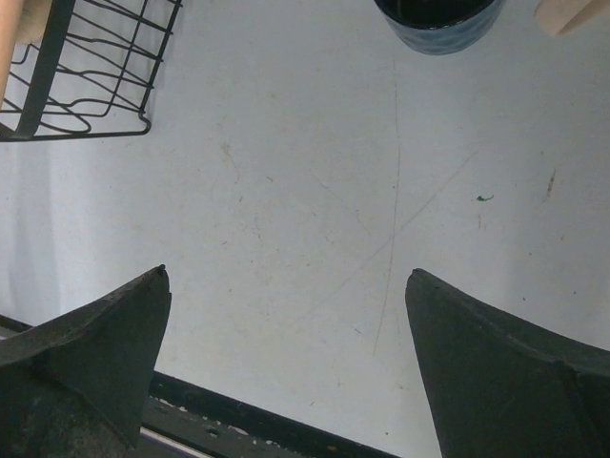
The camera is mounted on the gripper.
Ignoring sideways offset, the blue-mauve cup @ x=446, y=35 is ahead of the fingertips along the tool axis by 18.2 cm.
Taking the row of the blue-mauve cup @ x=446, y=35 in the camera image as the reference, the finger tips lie below it.
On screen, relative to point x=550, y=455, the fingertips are higher.
